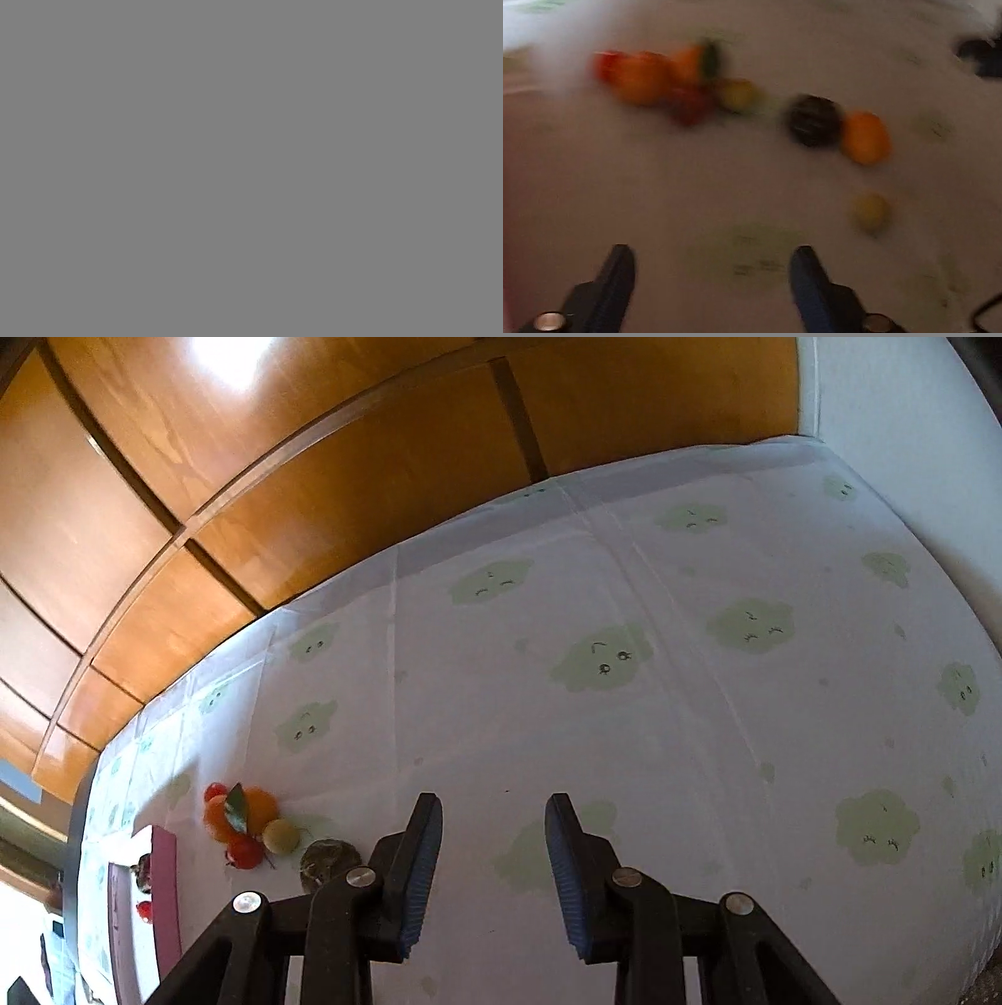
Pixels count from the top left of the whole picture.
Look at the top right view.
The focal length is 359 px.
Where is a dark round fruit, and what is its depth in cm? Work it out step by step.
Position in the image: (811, 120)
Endpoints: (784, 116), (842, 127)
Span in the image = √((842 - 784)² + (127 - 116)²) = 59 px
Physical span ≈ 4.3 cm
Depth = focal length · physical span / span in the image = 359 · 4.3 / 59 = 26.2 cm
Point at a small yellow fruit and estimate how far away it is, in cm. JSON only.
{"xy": [870, 212], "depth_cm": 20.3}
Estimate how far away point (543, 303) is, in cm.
15.7
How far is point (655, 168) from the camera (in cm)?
22.2
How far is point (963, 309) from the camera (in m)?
0.179
